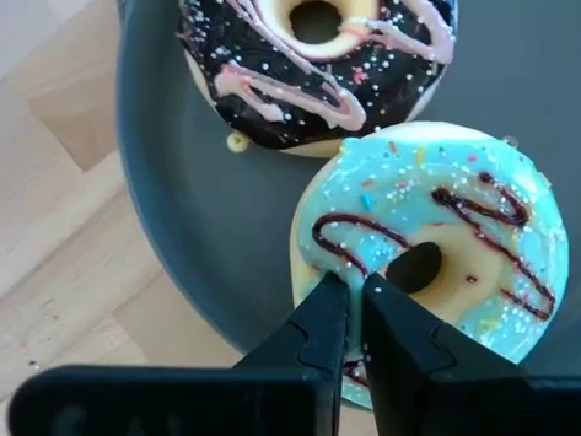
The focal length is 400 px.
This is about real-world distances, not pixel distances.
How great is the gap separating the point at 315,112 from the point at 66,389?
0.290 ft

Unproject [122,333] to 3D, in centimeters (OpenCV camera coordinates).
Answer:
(-6.0, 4.1, 14.3)

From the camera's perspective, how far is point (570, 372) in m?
0.127

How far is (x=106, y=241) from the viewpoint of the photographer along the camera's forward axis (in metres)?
0.143

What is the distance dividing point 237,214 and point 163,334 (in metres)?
0.052

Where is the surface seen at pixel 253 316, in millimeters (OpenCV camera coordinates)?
(-12, 32, 132)

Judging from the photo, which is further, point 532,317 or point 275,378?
point 532,317

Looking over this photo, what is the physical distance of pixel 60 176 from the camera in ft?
0.470

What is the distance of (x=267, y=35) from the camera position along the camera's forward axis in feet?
0.351

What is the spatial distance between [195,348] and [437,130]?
10.8 cm

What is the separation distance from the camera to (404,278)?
0.403 feet

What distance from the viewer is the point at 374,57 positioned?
0.106m

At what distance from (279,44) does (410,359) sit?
0.085 metres

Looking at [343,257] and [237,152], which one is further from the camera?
[237,152]

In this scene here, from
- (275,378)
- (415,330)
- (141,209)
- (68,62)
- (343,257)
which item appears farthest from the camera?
(68,62)

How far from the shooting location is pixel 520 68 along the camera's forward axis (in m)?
0.128

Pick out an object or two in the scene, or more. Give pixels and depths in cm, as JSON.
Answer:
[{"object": "green-iced donut", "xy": [461, 243], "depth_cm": 10.2}, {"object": "chocolate-iced donut", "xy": [278, 71], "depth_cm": 10.7}]

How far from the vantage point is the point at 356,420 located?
14.0cm
